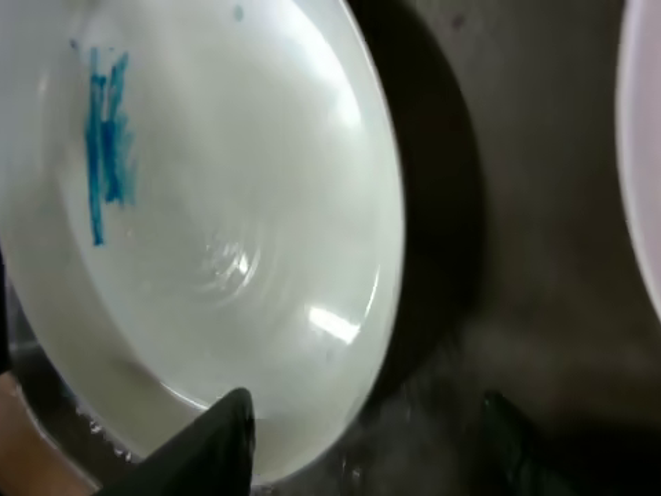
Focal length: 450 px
I need to know which of the surface at (x=417, y=210) and the surface at (x=504, y=433) is farther from the camera. Answer in JSON. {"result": "surface at (x=417, y=210)"}
Determine whether the surface at (x=149, y=182) is positioned farther from the camera than the surface at (x=533, y=444). Answer in JSON. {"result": true}
Camera distance of the surface at (x=178, y=54)? (Unit: inches) Roughly is fine. Answer in JSON. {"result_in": 6}
Could you estimate how far the surface at (x=227, y=329) is from the camera? (Unit: inches) Roughly is fine. Answer in JSON. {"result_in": 6}
From the camera, how far is the surface at (x=316, y=251)? (Unit: inches) Roughly is fine. Answer in JSON. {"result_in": 5}
How distant is the surface at (x=316, y=251) from the surface at (x=178, y=54)? (Unit: inches) Roughly is fine. Answer in JSON. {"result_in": 3}
